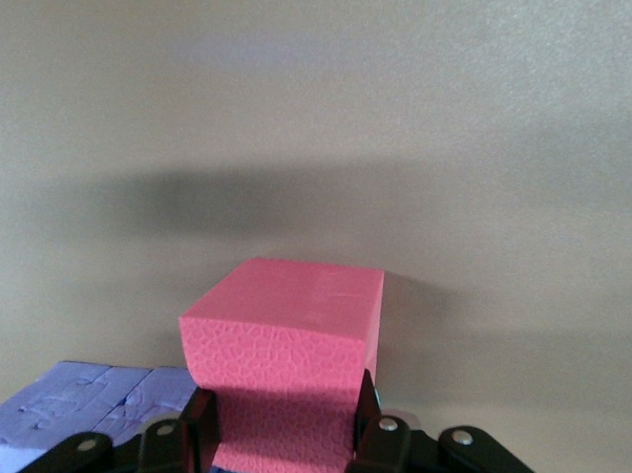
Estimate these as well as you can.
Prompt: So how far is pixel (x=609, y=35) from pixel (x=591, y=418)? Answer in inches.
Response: 5.8

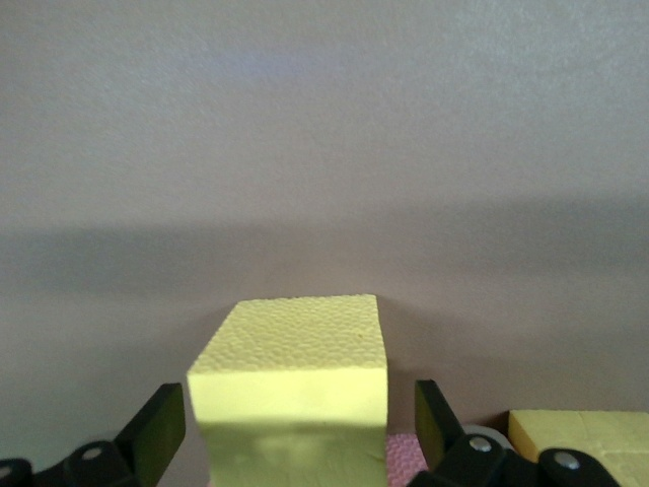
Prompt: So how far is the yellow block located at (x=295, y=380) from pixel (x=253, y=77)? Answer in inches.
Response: 4.5

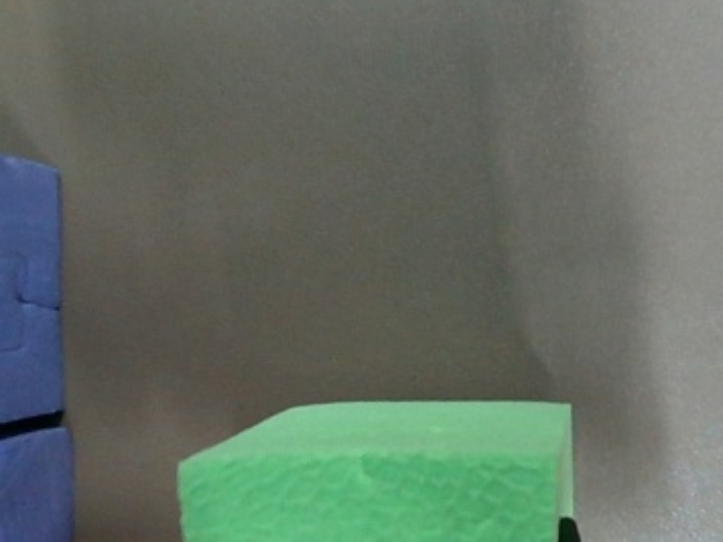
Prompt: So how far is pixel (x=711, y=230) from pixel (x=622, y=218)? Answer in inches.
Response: 0.8

